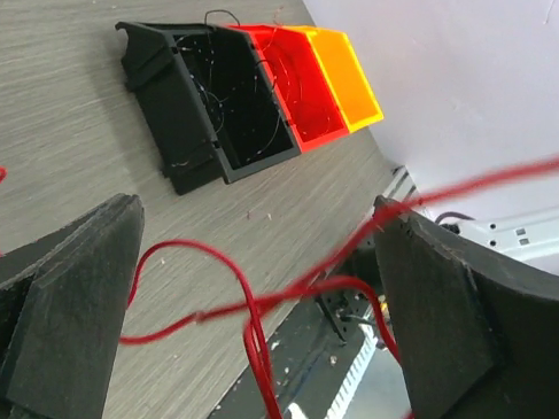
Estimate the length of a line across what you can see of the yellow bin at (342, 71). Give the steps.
Actual size: about 16.1 cm
Edge pixels: (313, 27), (373, 123)
Size in the image = sqrt((373 - 313)^2 + (123 - 27)^2) = 113 px
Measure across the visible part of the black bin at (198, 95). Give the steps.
Actual size: about 12.9 cm
Edge pixels: (144, 115), (261, 66)
Size in the image = sqrt((261 - 144)^2 + (115 - 66)^2) = 127 px
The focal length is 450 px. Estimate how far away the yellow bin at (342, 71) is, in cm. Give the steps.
Distance = focal length * actual size / size in the image = 450 * 16.1 / 113 = 64.1 cm
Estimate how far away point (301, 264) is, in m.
0.530
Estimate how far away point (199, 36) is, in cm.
47.0
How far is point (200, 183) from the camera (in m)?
0.405
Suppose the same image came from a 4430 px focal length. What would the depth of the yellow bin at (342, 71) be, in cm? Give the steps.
Distance = focal length * actual size / size in the image = 4430 * 16.1 / 113 = 631.2 cm
